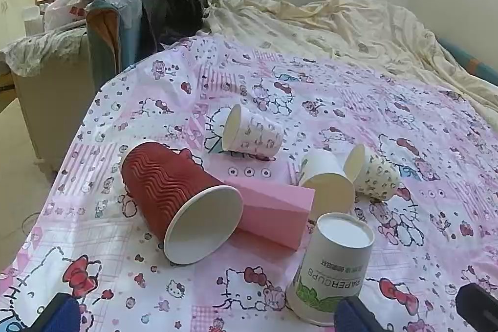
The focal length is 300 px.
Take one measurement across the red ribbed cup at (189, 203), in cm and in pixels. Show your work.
Actual size ≈ 13.3 cm
Opposite edges: (148, 142), (217, 246)
Apparent size = √((217 − 148)² + (246 − 142)²) = 125 px
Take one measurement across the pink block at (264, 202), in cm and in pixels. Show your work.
Actual size ≈ 5.7 cm
Opposite edges: (257, 234), (269, 182)
Apparent size = √((269 − 257)² + (234 − 182)²) = 53 px
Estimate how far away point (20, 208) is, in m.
1.004
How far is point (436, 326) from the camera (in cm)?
23.9
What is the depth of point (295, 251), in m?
0.322
